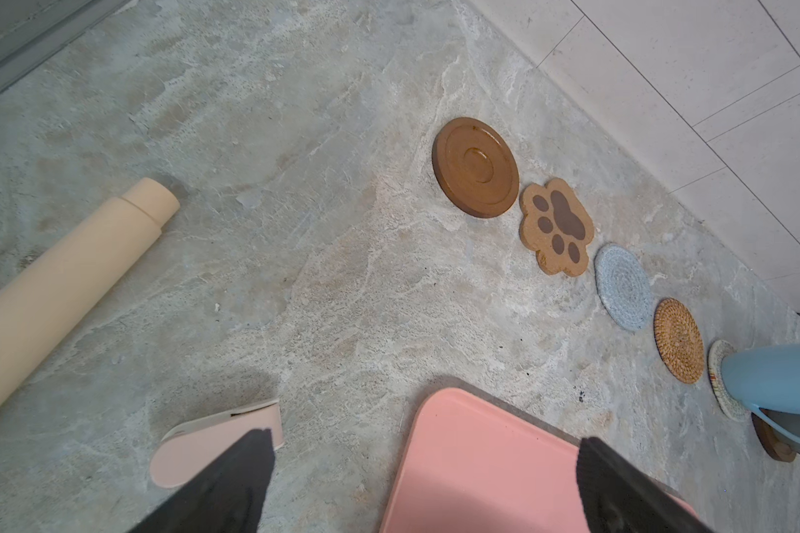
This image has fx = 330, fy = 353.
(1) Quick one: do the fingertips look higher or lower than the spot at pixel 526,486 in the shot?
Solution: Higher.
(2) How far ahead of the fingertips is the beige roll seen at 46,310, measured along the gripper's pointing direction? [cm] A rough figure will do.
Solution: Roughly 8 cm.
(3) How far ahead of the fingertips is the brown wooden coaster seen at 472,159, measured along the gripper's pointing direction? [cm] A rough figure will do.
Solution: Roughly 31 cm.
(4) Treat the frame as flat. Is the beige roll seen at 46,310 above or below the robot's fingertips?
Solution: Above.
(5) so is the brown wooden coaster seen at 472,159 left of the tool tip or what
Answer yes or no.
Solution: No.
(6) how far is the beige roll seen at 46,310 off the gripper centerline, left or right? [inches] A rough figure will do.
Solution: 8 in left.
